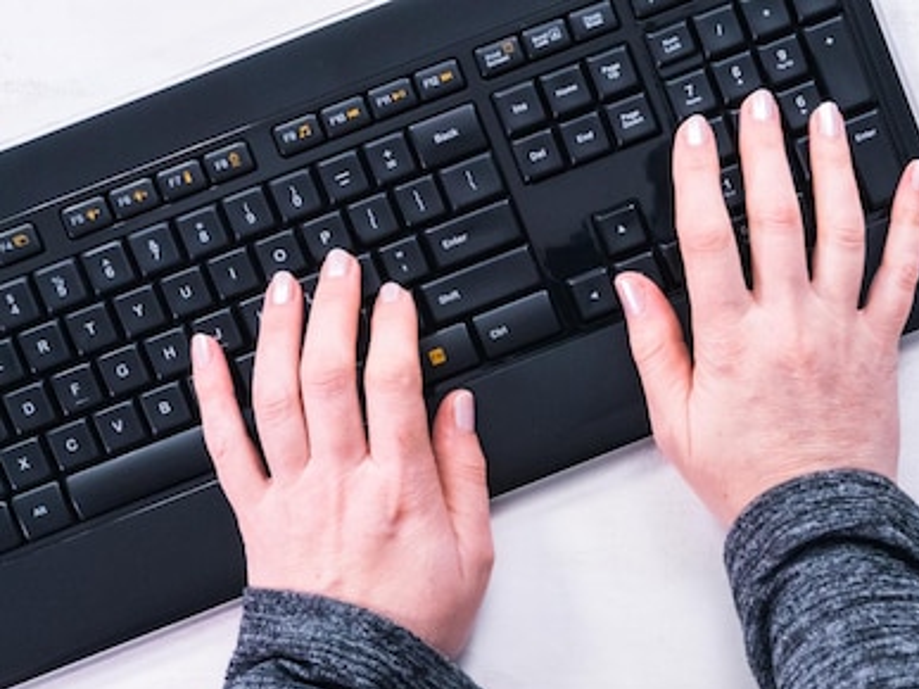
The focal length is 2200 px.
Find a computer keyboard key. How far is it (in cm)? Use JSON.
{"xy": [138, 473], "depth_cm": 84.7}
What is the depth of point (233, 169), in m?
0.845
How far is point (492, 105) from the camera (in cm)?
84.5
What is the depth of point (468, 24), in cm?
85.0
